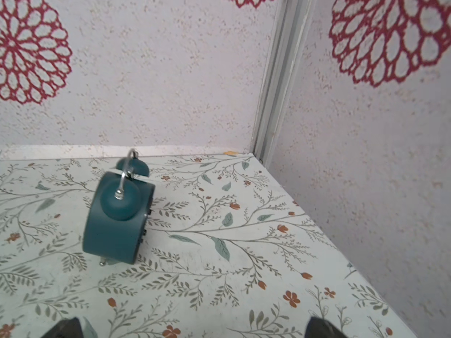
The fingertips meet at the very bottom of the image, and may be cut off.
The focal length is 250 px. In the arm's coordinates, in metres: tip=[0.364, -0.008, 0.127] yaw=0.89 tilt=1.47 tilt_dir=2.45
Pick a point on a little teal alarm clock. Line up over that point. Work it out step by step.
Little teal alarm clock: at (117, 221)
Going straight down, the gripper lands: below the image
Gap right in the image ≈ -0.073 m
Gap up in the image ≈ 0.141 m
Image right, in the arm's axes = (cos(yaw), sin(yaw)) = (cos(0.89), sin(0.89)) = (0.629, 0.777)
Image up, in the arm's axes = (-sin(yaw), cos(yaw)) = (-0.777, 0.629)
Move = gap right × image right + gap up × image up = -0.073 × (0.629, 0.777) + 0.141 × (-0.777, 0.629) = (-0.155, 0.032) m
Goal = tip + move = (0.364, -0.008) + (-0.155, 0.032) = (0.209, 0.024) m
Distance to move = √((-0.155)² + 0.032²) = 0.158 m
Lined up already (within 0.02 m)? 0.158 ≥ 0.02, so no
